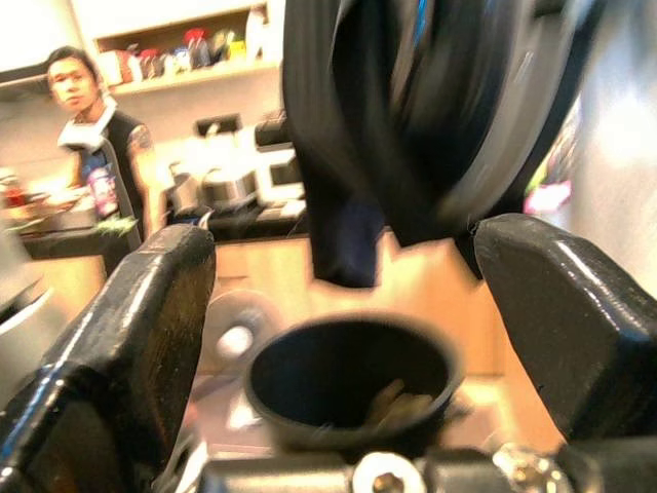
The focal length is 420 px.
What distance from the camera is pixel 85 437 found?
57 mm

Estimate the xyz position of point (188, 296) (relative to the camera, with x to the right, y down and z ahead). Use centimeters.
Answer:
(-2.6, 1.0, 7.7)

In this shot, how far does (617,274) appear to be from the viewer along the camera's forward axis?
6.6 centimetres

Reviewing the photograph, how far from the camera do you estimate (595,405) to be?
65mm

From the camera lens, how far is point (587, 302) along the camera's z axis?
0.211ft

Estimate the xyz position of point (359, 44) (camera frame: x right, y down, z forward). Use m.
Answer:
(0.026, -0.163, 0.344)

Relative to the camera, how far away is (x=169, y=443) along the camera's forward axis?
0.225 feet

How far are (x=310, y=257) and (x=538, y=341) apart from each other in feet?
1.524

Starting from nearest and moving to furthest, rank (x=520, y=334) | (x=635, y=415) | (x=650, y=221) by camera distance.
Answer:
(x=635, y=415) < (x=520, y=334) < (x=650, y=221)

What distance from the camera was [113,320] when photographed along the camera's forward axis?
60 millimetres

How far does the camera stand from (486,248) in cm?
9.8

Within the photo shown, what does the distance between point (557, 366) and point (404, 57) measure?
1.059 feet

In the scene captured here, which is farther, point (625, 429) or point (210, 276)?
point (210, 276)

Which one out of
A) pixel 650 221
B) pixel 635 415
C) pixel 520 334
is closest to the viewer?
pixel 635 415

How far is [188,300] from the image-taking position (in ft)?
0.253

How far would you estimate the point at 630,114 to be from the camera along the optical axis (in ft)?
0.938

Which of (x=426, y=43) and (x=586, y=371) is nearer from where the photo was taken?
(x=586, y=371)

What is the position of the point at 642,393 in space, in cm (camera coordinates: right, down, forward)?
(4.5, 2.2, 6.0)

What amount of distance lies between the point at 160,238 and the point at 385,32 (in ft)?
1.056

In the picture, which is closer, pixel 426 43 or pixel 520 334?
pixel 520 334

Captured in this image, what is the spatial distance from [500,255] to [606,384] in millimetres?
34

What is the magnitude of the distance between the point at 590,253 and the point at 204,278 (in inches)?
2.90

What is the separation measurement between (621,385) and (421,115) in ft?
1.067
